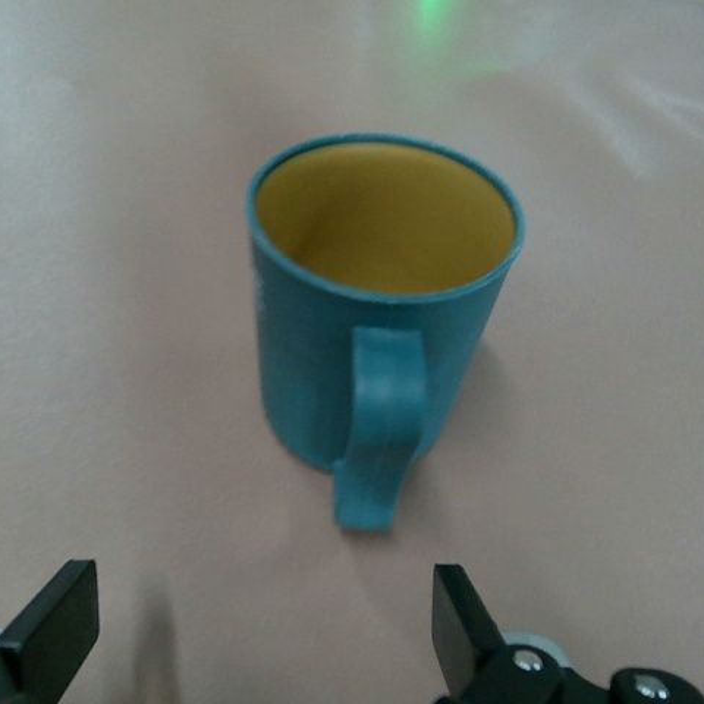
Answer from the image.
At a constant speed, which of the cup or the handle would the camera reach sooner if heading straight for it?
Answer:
The handle.
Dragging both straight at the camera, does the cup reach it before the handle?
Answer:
No.
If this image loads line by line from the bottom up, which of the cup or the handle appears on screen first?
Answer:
The handle.
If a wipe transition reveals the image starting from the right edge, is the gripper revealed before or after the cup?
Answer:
After.
